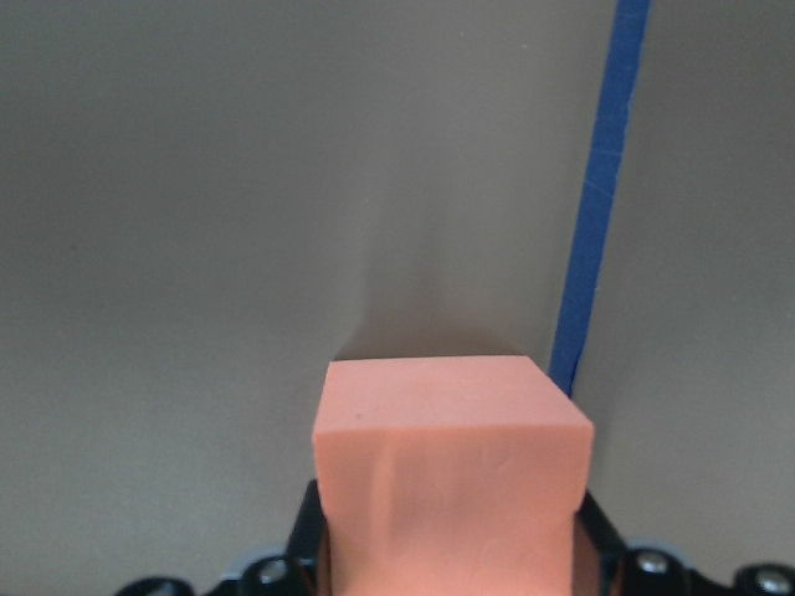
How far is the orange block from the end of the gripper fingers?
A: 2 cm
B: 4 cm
B: 4 cm
